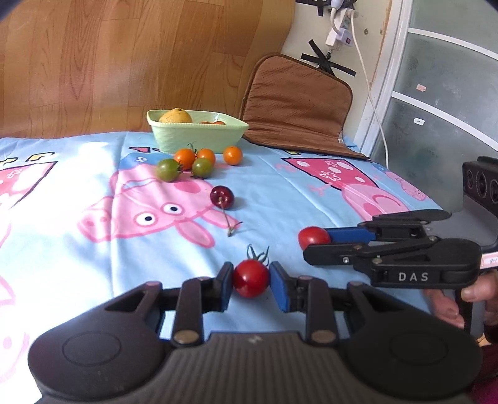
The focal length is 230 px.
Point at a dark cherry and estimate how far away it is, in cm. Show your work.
Position in the image: (222, 197)
Opposite edges: (211, 191), (233, 203)
Span in pixels = √((233 - 211)² + (203 - 191)²) = 25 px
Actual span ≈ 2.6 cm
Depth = focal length · actual span / span in pixels = 230 · 2.6 / 25 = 23.9 cm
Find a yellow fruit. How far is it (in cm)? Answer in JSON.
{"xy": [175, 115], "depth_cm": 36.8}
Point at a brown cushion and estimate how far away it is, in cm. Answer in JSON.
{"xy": [296, 103], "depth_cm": 59.2}
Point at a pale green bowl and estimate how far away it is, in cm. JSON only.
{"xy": [199, 136], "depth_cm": 34.6}
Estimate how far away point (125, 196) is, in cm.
22.4
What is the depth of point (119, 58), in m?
0.350
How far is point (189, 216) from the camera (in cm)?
22.2
